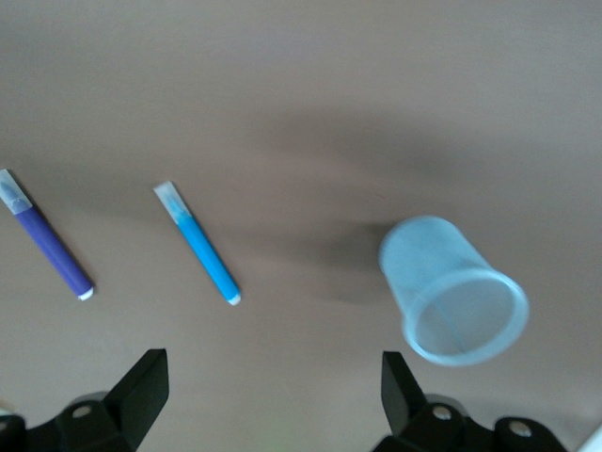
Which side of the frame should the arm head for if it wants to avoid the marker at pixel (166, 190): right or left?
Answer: right
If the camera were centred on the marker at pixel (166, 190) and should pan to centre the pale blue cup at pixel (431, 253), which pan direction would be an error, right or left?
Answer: left
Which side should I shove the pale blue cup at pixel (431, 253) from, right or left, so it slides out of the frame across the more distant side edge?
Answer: right
